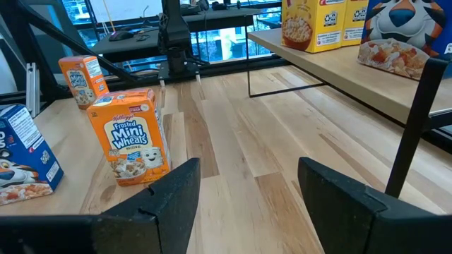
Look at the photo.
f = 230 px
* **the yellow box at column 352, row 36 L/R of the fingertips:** right
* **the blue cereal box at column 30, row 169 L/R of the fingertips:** left
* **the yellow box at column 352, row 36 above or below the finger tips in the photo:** above
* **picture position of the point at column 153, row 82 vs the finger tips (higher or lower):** higher
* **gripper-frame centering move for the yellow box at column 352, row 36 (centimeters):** 14 to the right, 6 up
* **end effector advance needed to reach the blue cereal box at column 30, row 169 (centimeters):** 16
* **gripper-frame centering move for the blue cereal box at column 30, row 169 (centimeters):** 27 to the left, 10 down
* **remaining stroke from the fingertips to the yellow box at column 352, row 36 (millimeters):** 214
